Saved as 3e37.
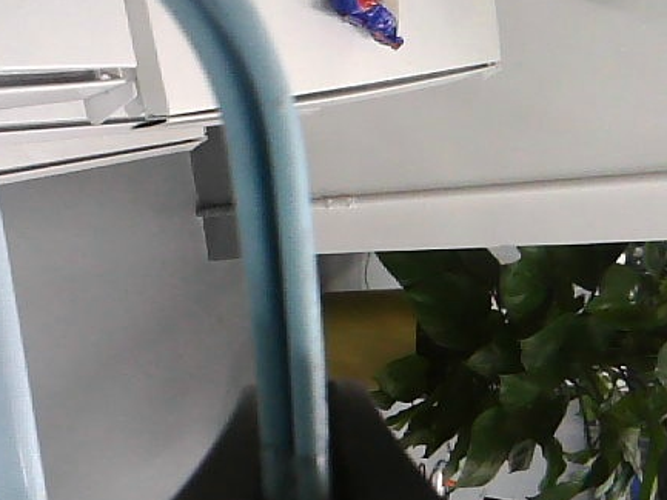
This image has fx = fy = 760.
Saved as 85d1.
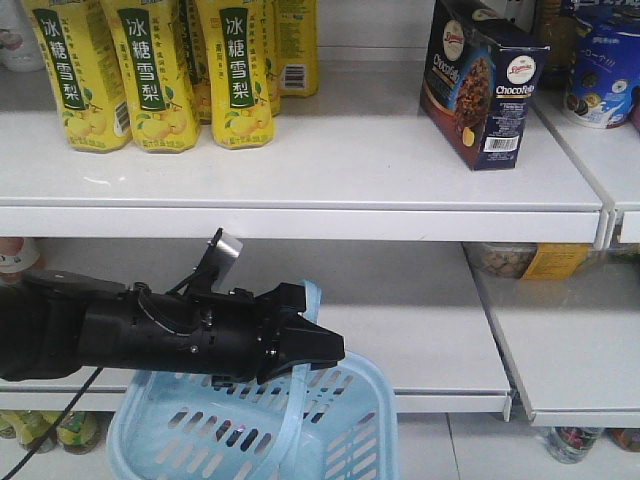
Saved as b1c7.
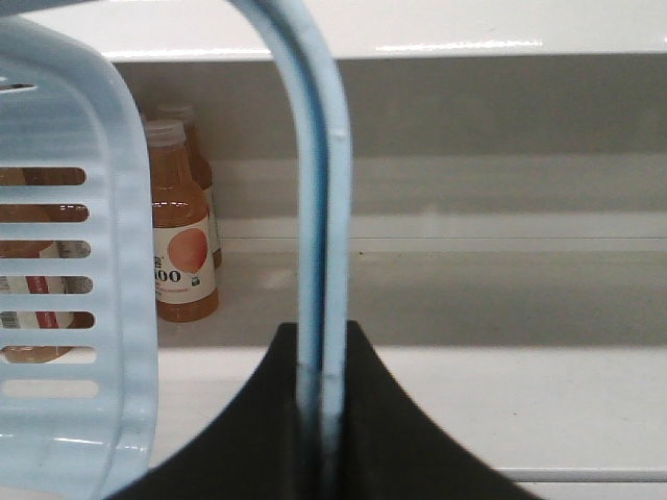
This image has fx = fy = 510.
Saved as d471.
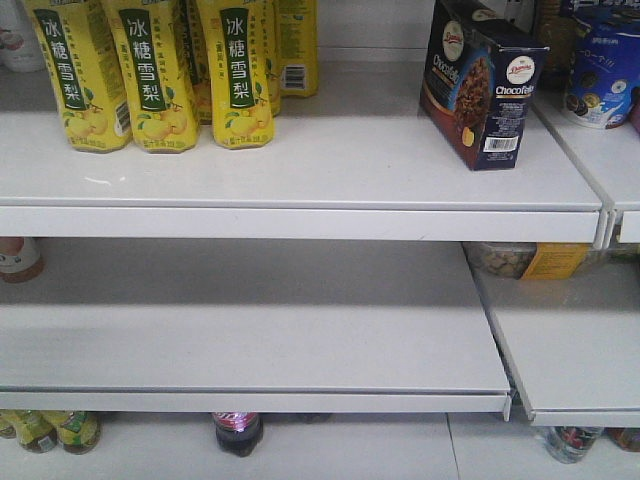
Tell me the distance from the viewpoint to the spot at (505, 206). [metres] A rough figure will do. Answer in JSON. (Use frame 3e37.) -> {"value_m": 1.3}
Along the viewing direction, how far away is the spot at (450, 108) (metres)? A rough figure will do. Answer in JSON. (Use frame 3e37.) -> {"value_m": 1.3}
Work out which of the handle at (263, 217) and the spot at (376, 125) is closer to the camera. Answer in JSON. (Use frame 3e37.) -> {"value": "handle at (263, 217)"}
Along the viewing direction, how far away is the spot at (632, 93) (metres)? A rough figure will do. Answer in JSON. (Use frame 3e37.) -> {"value_m": 1.2}
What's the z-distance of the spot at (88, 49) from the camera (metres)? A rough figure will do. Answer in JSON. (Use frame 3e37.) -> {"value_m": 0.4}
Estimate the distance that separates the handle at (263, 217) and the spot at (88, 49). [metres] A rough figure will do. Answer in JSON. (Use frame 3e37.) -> {"value_m": 0.3}
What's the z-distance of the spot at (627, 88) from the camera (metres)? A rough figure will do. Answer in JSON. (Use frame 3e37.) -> {"value_m": 1.2}
